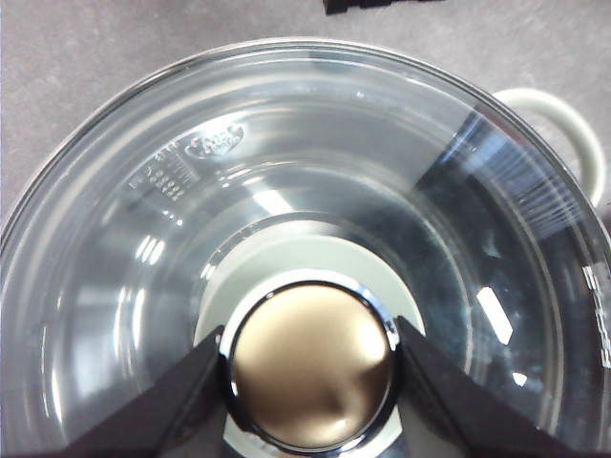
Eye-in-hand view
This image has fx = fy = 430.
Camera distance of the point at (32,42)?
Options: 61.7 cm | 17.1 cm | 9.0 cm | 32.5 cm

32.5 cm

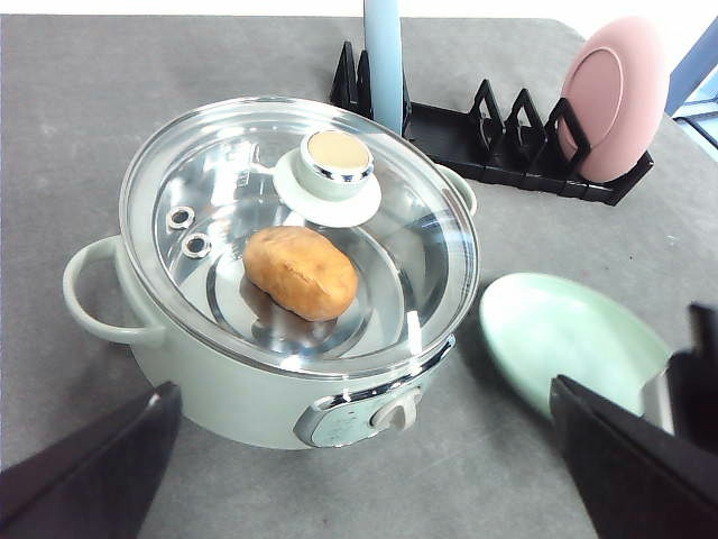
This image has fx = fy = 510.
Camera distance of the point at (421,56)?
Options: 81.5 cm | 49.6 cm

81.5 cm

